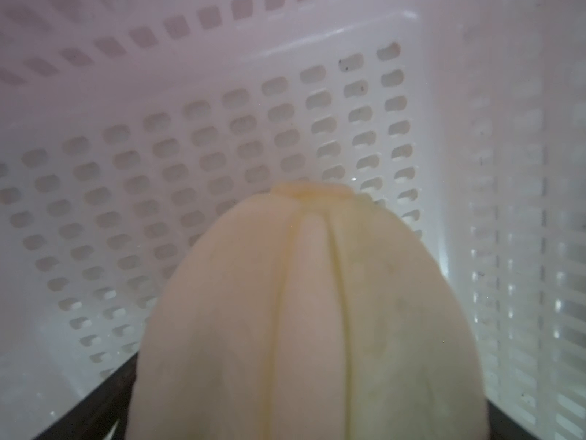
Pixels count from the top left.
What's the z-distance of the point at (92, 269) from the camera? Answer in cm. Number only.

10.4

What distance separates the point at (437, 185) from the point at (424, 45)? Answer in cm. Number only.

5.3

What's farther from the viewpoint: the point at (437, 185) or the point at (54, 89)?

point at (437, 185)

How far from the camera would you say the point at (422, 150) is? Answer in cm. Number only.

10.7

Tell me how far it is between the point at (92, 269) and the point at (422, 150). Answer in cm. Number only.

15.1

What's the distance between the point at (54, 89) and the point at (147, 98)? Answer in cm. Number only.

3.0

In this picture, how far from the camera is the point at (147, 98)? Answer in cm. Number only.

8.8

